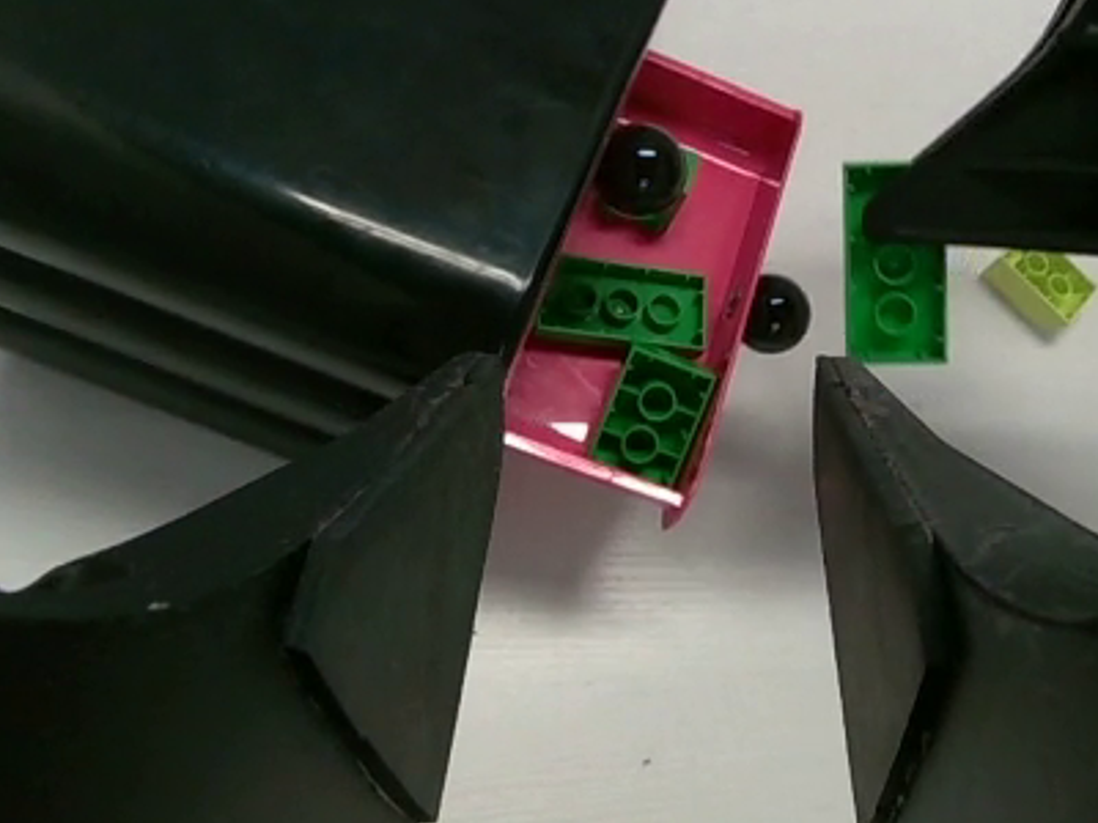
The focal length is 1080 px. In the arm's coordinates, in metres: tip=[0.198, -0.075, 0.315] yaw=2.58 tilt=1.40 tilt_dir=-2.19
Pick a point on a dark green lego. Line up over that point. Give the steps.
Dark green lego: pixel (599, 300)
Spot straight below the gripper: (432, 676)
Gap right in the picture ≈ 0.038 m
Gap up in the picture ≈ 0.123 m
Picture right, in the arm's axes = (cos(yaw), sin(yaw)) = (cos(2.58), sin(2.58)) = (-0.846, 0.533)
Picture up, in the arm's axes = (-sin(yaw), cos(yaw)) = (-0.533, -0.846)
Move = gap right × picture right + gap up × picture up = 0.038 × (-0.846, 0.533) + 0.123 × (-0.533, -0.846) = (-0.098, -0.084) m
New position = tip + move = (0.198, -0.075) + (-0.098, -0.084) = (0.100, -0.159) m
Distance to move = √((-0.098)² + (-0.084)²) = 0.129 m
Lined up before moving (within 0.02 m)? 0.129 ≥ 0.02, so no
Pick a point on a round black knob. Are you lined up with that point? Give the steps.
Round black knob: pixel (778, 322)
Spot straight below the gripper: (432, 676)
Gap right in the picture ≈ 0.102 m
Gap up in the picture ≈ 0.115 m
Picture right, in the arm's axes = (cos(yaw), sin(yaw)) = (cos(2.58), sin(2.58)) = (-0.846, 0.533)
Picture up, in the arm's axes = (-sin(yaw), cos(yaw)) = (-0.533, -0.846)
Move = gap right × picture right + gap up × picture up = 0.102 × (-0.846, 0.533) + 0.115 × (-0.533, -0.846) = (-0.148, -0.043) m
New position = tip + move = (0.198, -0.075) + (-0.148, -0.043) = (0.050, -0.118) m
Distance to move = √((-0.148)² + (-0.043)²) = 0.154 m
Lined up (within 0.02 m)? 0.154 ≥ 0.02, so no
